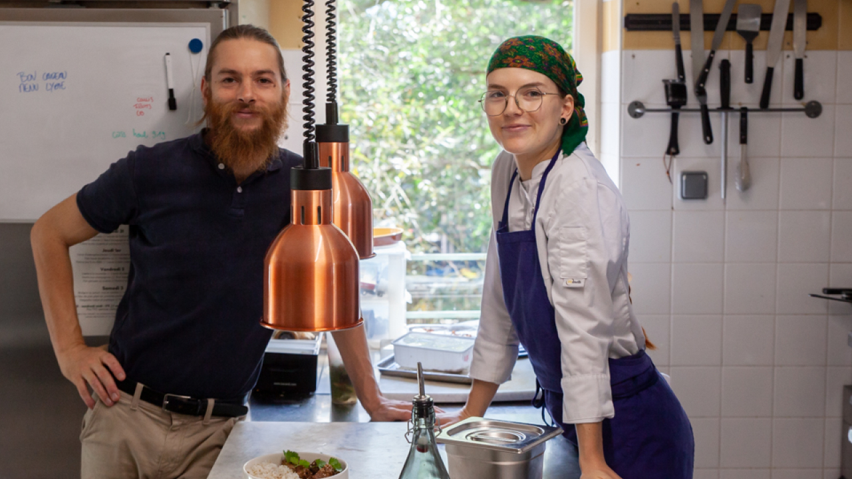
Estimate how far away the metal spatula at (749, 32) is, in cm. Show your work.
Opposite edges: (754, 4), (746, 83)
Physical size across the view ≈ 24.8 cm
Size in the image = √((754 - 746)² + (83 - 4)²) = 79 px
Focal length ≈ 840 px
Depth = focal length · physical size / size in the image = 840 · 24.8 / 79 = 263.7 cm
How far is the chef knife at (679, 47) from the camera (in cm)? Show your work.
Opposite edges: (674, 2), (681, 82)
Physical size across the view ≈ 25.2 cm
Size in the image = √((681 - 674)² + (82 - 2)²) = 80 px
Depth = focal length · physical size / size in the image = 840 · 25.2 / 80 = 264.6 cm
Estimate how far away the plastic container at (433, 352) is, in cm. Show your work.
Opposite edges: (392, 344), (472, 353)
Physical size across the view ≈ 22.6 cm
Size in the image = √((472 - 392)² + (353 - 344)²) = 81 px
Depth = focal length · physical size / size in the image = 840 · 22.6 / 81 = 234.4 cm
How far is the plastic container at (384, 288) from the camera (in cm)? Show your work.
Opposite edges: (382, 246), (381, 347)
Physical size across the view ≈ 30.8 cm
Size in the image = √((382 - 381)² + (347 - 246)²) = 101 px
Depth = focal length · physical size / size in the image = 840 · 30.8 / 101 = 256.2 cm
